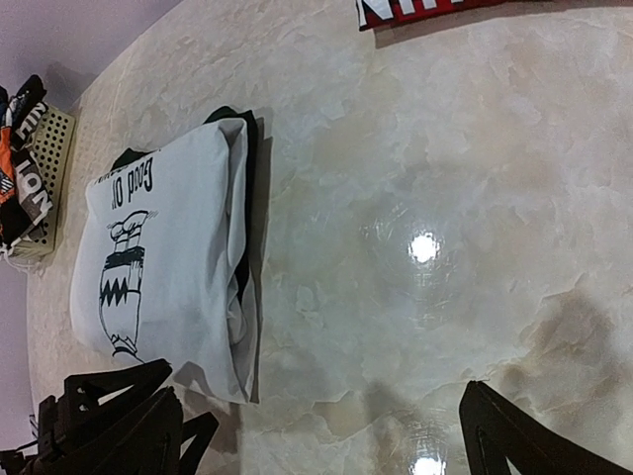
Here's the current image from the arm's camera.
### Is the white T-shirt at [154, 287] to your left, gripper-wise?
yes

### What's the along-axis gap between the gripper tips and the white T-shirt at [154, 287]? Measure in inches. Just the number.
5

